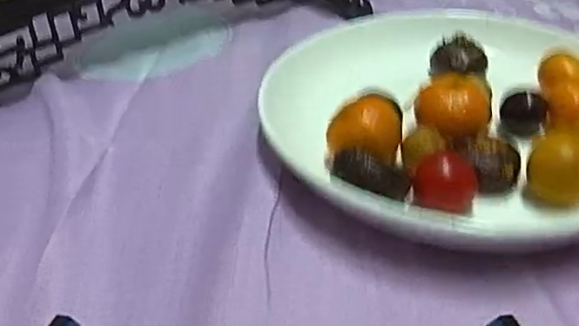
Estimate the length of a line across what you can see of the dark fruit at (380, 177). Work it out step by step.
Actual span ≈ 3.8 cm
Opposite edges: (333, 155), (408, 190)
Span in the image = √((408 − 333)² + (190 − 155)²) = 83 px
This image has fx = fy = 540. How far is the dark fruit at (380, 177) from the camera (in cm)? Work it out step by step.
Distance from the camera = focal length × actual span / span in the image = 540 × 3.8 / 83 = 24.7 cm
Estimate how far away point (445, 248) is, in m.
0.24
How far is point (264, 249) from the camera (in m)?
0.26
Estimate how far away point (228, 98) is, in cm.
39.6
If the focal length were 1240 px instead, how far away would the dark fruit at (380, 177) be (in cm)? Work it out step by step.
Distance from the camera = focal length × actual span / span in the image = 1240 × 3.8 / 83 = 56.8 cm
